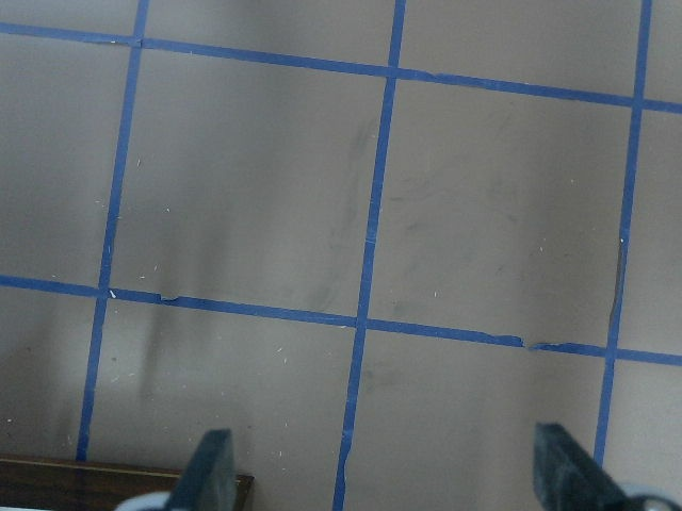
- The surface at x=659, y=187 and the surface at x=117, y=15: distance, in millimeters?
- 533 mm
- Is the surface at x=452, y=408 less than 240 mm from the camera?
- Nope
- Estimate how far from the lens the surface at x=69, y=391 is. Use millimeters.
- 458 mm
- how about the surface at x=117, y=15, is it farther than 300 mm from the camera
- Yep
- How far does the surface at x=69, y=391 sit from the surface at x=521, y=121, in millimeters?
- 491 mm
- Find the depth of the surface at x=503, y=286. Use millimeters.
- 463 mm
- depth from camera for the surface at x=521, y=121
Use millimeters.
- 464 mm
